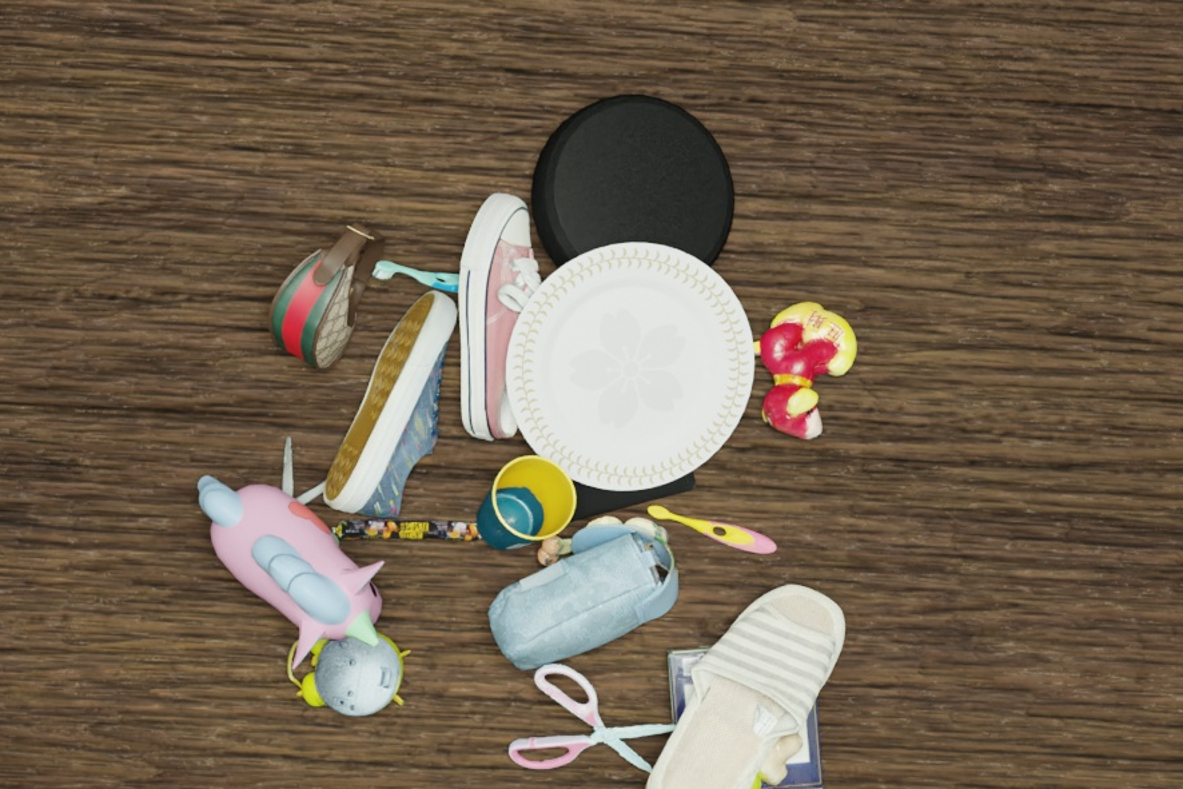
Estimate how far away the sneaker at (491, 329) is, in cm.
118.9
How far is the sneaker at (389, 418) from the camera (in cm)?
119.7
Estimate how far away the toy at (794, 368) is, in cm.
121.6
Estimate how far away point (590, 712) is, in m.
1.174
